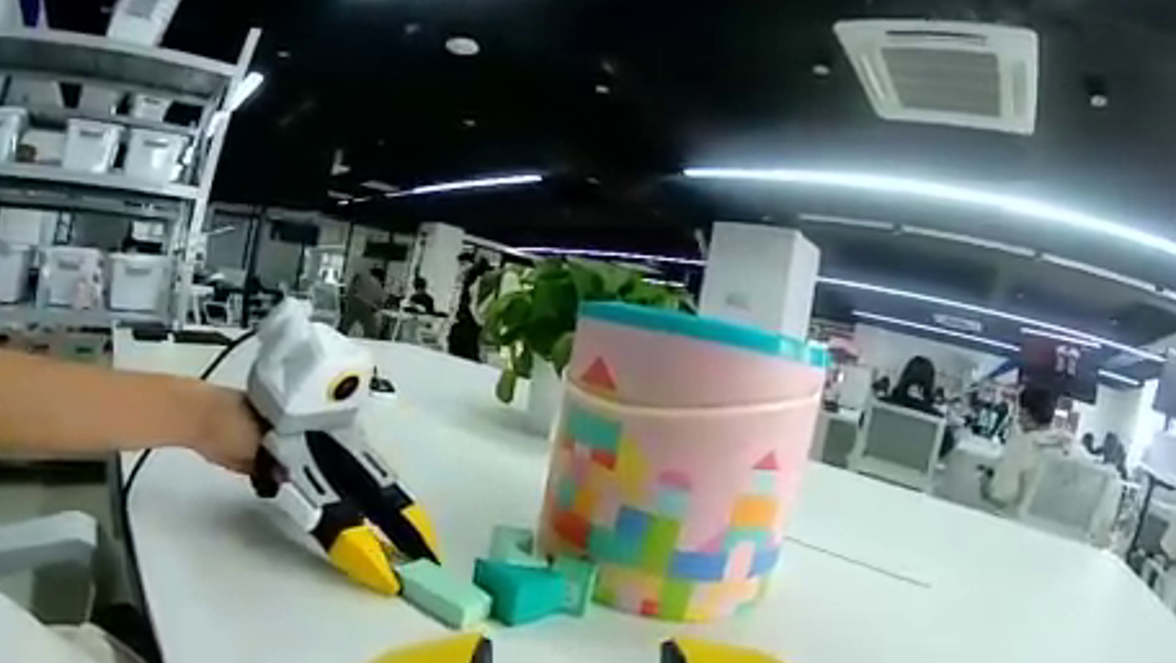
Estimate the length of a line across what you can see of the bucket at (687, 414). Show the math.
Physical span ≈ 18.2 cm
Opposite edges: (552, 439), (796, 492)
Apparent span = sqrt((796 - 552)^2 + (492 - 439)^2) = 250 px
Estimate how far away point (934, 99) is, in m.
1.908
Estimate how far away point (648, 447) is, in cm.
33.8
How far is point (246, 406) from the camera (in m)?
0.345
